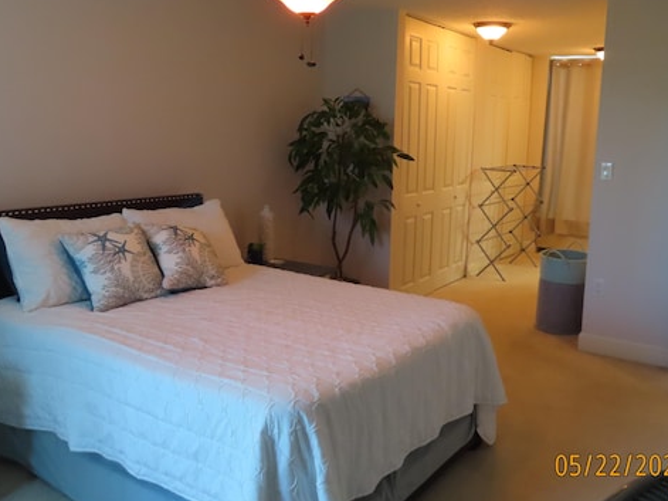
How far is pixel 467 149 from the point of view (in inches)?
222

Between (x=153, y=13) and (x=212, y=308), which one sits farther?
(x=153, y=13)

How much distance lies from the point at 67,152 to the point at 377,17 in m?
2.34

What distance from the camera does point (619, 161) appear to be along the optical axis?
3724 mm

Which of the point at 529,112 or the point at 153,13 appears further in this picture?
the point at 529,112

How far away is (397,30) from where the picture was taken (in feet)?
14.3

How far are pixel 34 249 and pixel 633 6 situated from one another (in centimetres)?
342

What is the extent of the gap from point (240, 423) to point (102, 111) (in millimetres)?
2135

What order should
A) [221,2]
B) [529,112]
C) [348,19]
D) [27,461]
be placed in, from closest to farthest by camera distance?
[27,461] → [221,2] → [348,19] → [529,112]

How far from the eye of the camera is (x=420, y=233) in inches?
199

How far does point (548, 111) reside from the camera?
267 inches

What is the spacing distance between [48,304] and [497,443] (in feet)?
6.68

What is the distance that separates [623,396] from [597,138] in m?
1.55

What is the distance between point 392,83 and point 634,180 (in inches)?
70.1

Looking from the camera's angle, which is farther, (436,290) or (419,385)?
(436,290)

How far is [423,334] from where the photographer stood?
7.95ft

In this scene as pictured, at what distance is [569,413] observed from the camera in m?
3.13

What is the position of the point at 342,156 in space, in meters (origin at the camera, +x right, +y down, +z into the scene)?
(0.06, -0.64, 4.25)

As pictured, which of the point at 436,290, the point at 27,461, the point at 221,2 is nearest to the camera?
the point at 27,461

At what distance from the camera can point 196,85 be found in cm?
378

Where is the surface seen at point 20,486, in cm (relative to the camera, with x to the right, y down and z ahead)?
(-122, 92, 259)

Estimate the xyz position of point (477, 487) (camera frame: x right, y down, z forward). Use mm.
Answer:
(577, 948, 2533)

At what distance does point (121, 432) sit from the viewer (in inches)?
84.2
